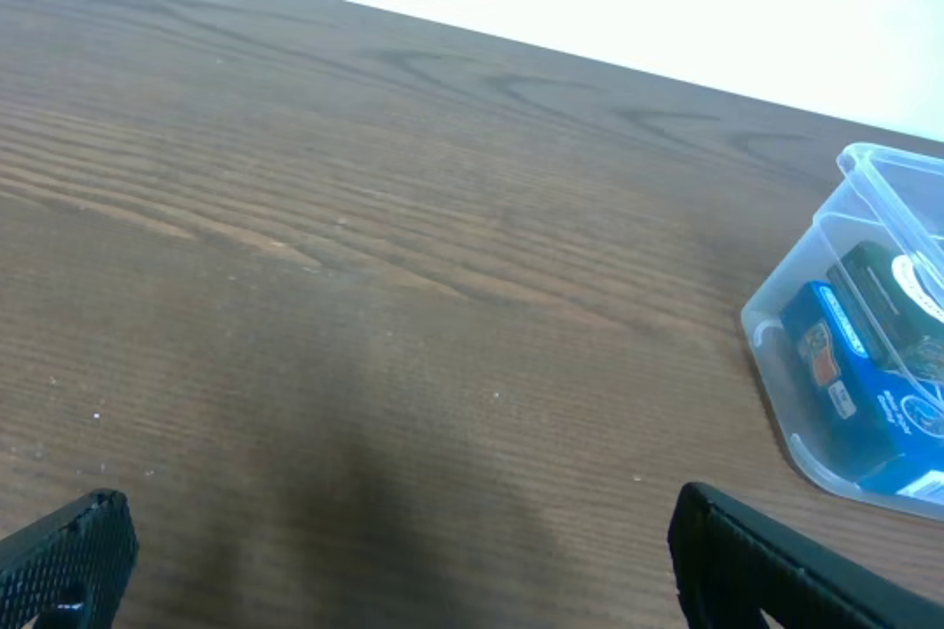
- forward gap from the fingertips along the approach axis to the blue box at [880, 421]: 10.4cm
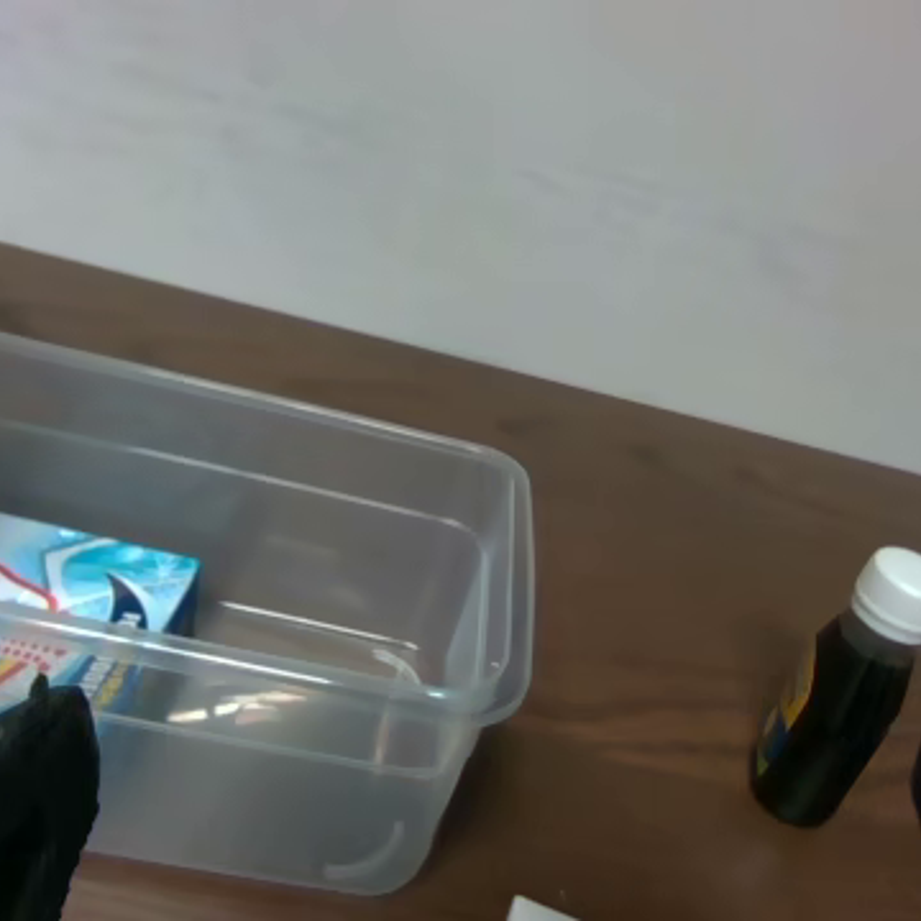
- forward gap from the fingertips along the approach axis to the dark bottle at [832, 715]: 16.0cm
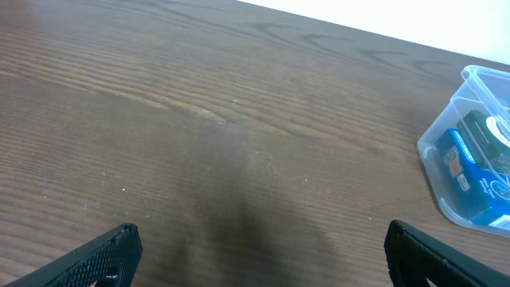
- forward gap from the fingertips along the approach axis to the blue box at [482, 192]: 10.3cm
